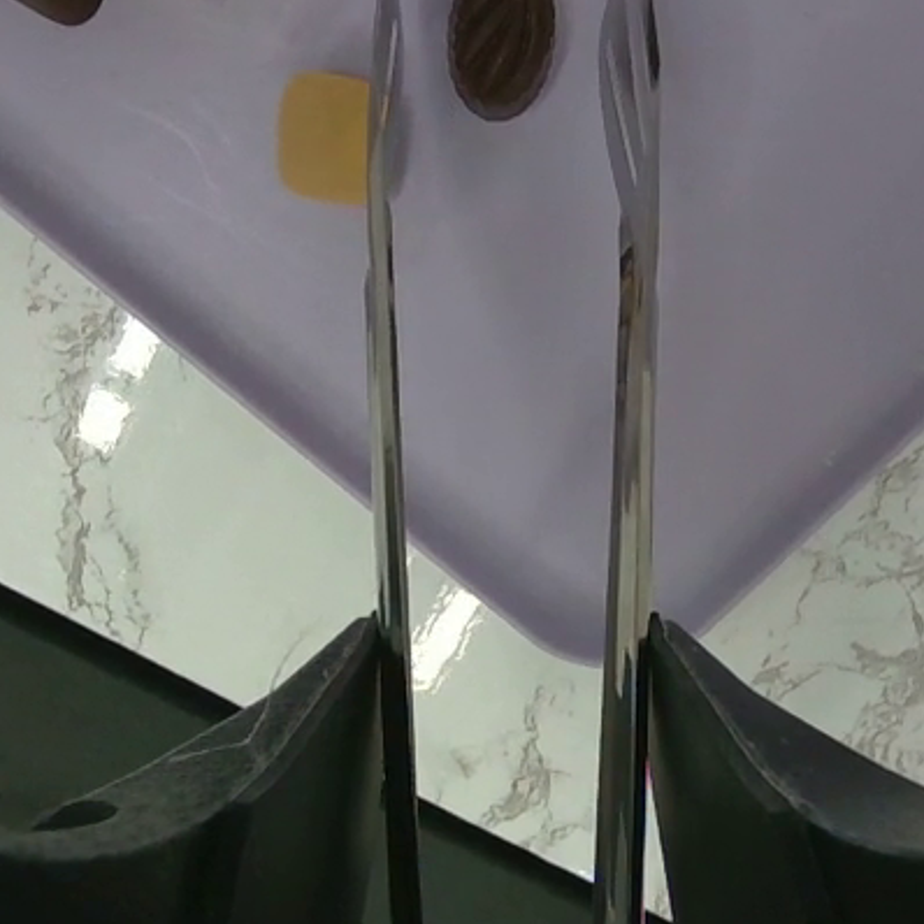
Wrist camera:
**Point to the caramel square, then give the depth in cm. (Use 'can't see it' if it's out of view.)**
(326, 138), 20.6 cm

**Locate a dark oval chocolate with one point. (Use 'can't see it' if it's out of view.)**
(500, 31)

